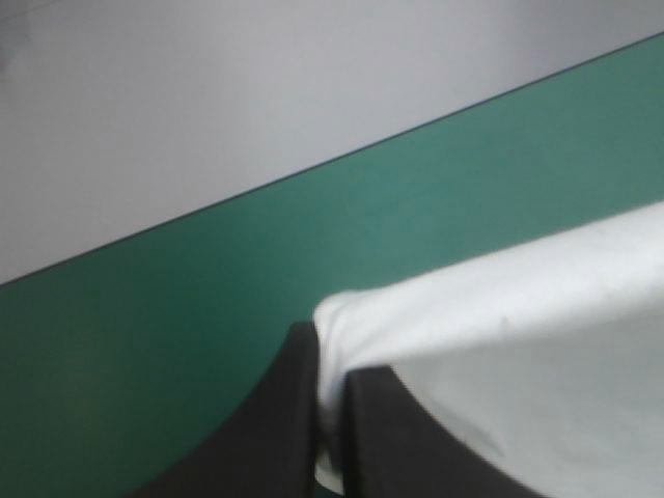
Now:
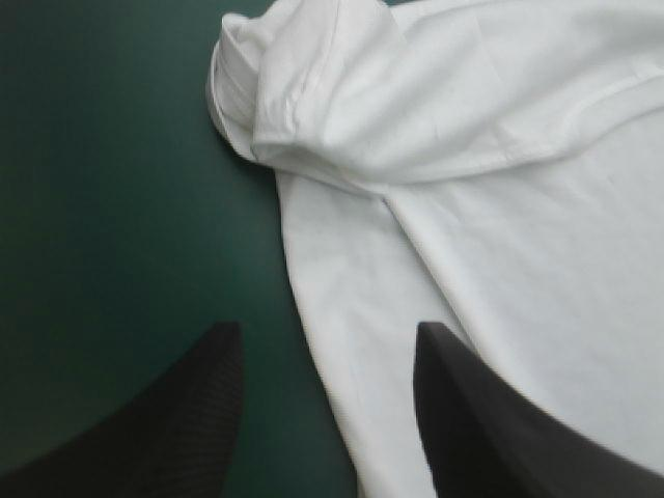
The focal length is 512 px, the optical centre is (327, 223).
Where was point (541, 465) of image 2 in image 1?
on the gripper
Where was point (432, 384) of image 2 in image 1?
on the gripper
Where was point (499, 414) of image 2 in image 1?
on the gripper
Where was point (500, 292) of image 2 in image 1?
out of view
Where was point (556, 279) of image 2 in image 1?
out of view
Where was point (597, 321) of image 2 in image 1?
out of view
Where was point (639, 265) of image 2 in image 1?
out of view
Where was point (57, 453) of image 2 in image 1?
on the gripper
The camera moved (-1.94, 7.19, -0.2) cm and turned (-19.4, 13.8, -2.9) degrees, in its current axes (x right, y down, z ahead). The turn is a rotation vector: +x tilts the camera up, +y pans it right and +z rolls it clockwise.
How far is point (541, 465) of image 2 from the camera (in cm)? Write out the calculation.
Same point in image 1: it moves with the camera, so can't triangulate
Depth by eye ≈ 6.5 cm
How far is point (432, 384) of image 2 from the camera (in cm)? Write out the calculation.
Same point in image 1: it moves with the camera, so can't triangulate
Depth by eye ≈ 10.3 cm
